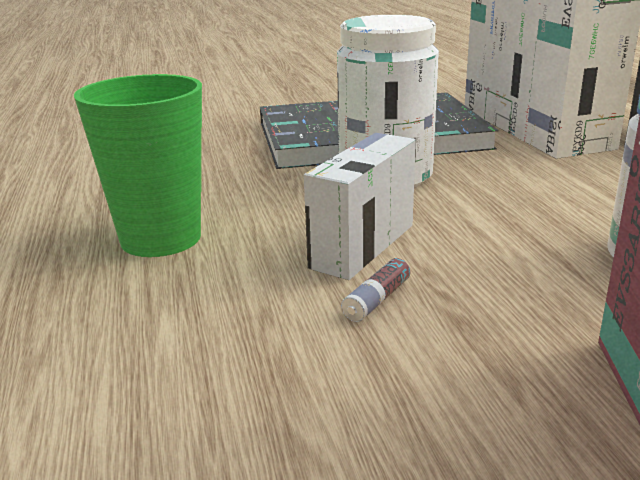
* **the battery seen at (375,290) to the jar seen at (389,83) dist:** 7 in
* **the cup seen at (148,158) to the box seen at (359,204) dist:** 5 in
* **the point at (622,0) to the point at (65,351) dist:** 18 in
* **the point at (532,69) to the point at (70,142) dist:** 16 in
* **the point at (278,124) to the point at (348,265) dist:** 10 in
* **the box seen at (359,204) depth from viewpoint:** 15 in
